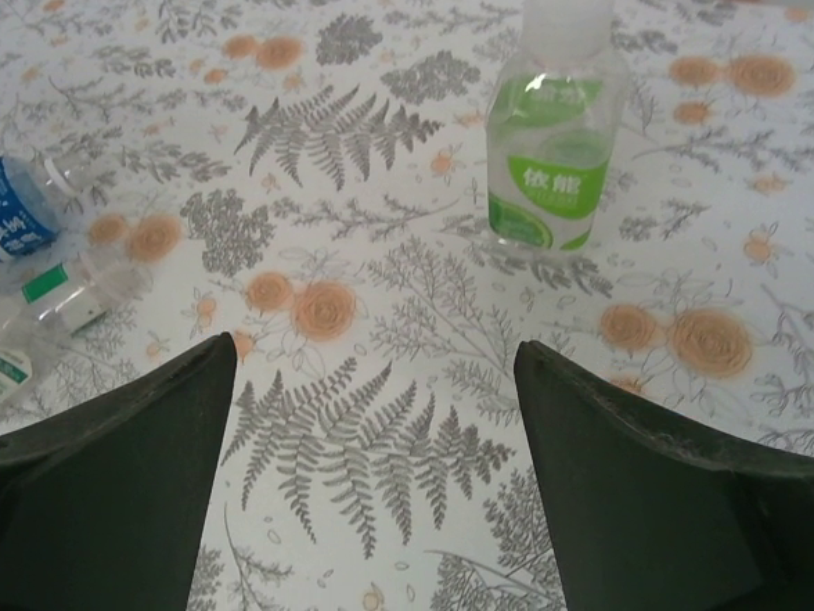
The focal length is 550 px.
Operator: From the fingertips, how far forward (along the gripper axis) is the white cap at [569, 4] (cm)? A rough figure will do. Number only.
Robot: 12
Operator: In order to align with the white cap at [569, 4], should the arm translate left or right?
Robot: right
